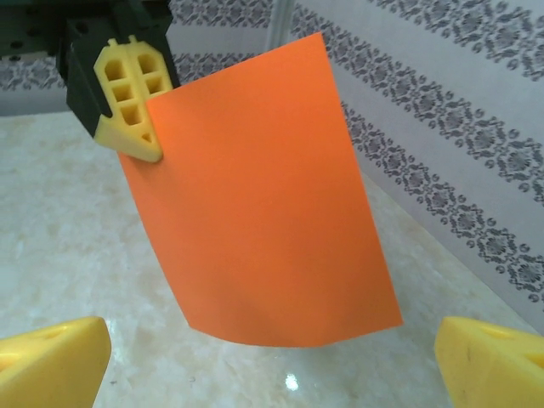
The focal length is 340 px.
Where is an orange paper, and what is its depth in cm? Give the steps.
Pixel: (253, 208)
Endpoints: (214, 73), (291, 345)
Size in the image = √((291 − 214)² + (345 − 73)²) = 283 px
Actual size ≈ 15.4 cm
Distance = focal length × actual size / size in the image = 340 × 15.4 / 283 = 18.5 cm
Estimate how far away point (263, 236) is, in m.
0.178
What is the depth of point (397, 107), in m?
0.649
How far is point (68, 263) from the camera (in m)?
0.447
